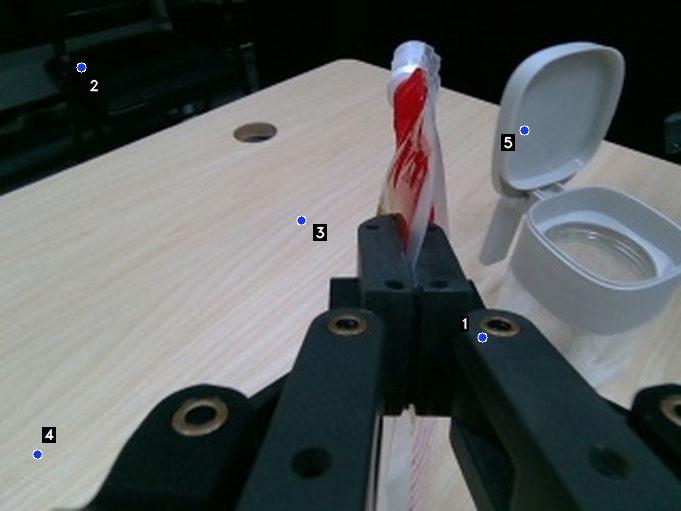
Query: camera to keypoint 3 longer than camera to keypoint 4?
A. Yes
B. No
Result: A
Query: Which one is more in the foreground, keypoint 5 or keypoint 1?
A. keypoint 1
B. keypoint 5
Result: A
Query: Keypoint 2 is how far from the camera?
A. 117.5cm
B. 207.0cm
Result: A
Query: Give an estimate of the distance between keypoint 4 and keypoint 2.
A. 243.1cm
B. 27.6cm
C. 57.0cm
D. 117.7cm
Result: D
